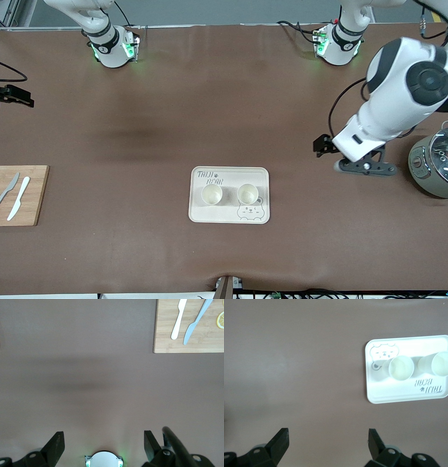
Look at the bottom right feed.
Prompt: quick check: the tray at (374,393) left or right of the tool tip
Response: right

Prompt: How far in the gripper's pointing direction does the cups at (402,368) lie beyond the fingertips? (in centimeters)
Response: 31.3 cm

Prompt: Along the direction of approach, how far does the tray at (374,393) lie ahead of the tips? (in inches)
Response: 12.6 in

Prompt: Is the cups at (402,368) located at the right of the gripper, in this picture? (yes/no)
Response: yes

